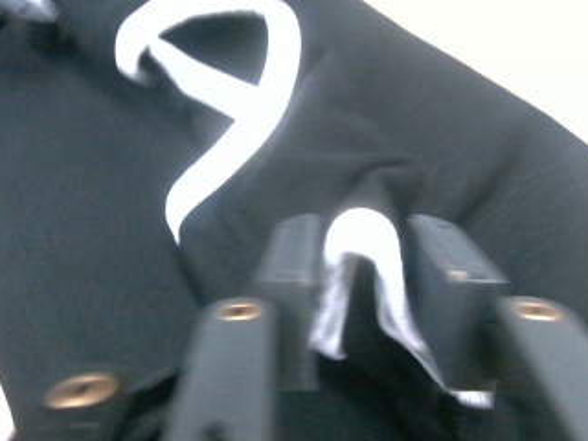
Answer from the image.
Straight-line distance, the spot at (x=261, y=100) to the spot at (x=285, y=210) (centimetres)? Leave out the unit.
6.0
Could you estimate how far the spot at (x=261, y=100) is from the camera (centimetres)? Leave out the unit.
18.3
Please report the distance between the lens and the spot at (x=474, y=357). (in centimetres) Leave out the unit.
7.3
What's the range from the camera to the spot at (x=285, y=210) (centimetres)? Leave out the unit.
15.3
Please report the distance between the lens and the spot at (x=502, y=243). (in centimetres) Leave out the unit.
13.6
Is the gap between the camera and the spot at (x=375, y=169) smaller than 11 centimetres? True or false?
false
